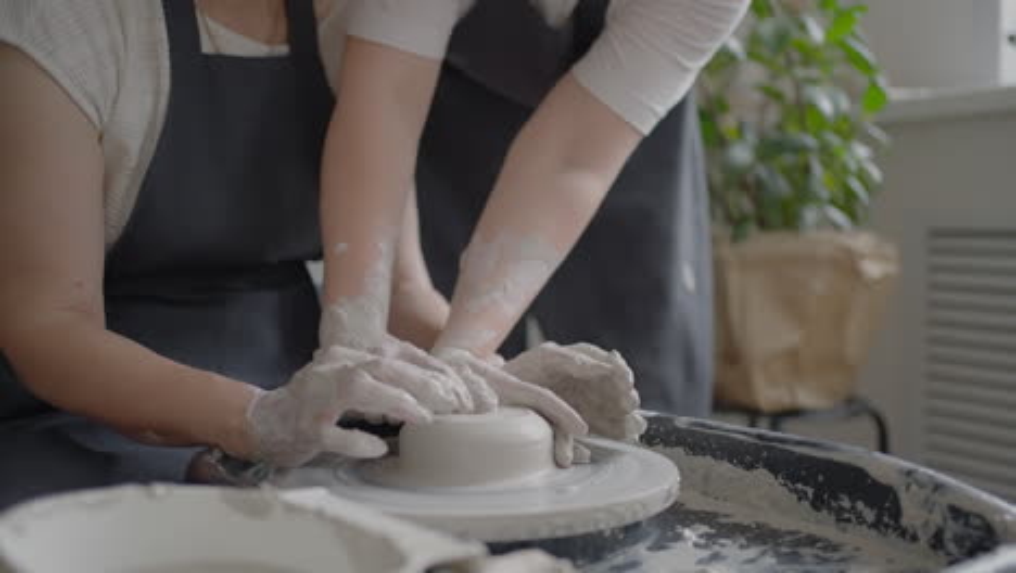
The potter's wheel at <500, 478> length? 0.29 meters
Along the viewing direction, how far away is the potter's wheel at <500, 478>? 1.33 meters
